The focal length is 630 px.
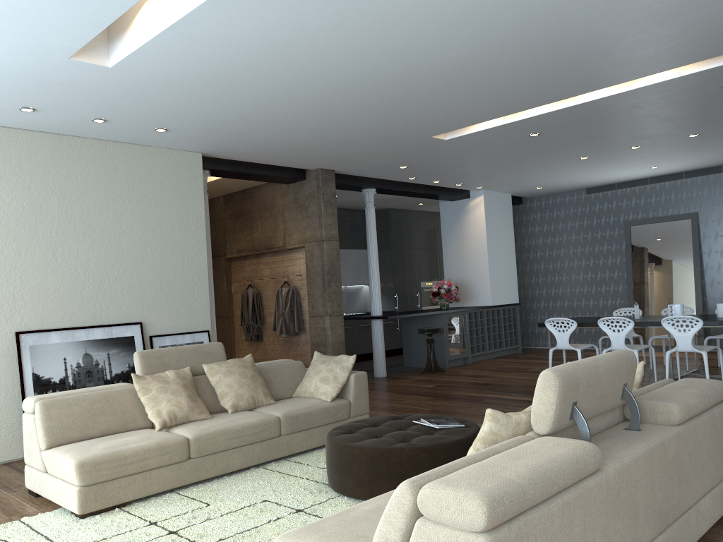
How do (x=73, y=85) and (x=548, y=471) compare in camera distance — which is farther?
(x=73, y=85)

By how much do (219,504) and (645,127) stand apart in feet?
20.2

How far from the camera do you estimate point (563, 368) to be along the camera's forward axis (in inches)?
97.9

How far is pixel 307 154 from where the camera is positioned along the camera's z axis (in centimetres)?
754

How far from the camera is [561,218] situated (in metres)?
12.0

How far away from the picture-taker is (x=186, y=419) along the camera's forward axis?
4694 mm

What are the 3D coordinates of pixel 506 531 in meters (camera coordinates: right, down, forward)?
(0.42, 0.75, 1.80)

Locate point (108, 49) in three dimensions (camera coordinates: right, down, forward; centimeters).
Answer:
(-180, -158, 444)

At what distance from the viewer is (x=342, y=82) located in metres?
5.06

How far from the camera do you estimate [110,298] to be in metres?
6.24

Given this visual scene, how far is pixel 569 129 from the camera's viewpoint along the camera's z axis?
709cm

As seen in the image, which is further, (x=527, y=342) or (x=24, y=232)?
(x=527, y=342)

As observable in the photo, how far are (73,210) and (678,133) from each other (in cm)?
692

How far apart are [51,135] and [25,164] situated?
15.5 inches

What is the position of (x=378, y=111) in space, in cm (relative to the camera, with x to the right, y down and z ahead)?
(16, -151, 591)

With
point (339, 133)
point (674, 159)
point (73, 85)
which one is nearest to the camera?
point (73, 85)

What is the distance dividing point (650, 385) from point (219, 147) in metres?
5.10

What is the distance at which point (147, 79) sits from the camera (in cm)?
471

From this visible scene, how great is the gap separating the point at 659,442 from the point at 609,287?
30.7 feet

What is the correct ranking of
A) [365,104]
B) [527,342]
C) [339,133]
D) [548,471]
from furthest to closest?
1. [527,342]
2. [339,133]
3. [365,104]
4. [548,471]

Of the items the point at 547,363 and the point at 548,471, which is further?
the point at 547,363

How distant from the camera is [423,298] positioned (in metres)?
13.3

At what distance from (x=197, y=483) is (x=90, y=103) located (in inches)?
125
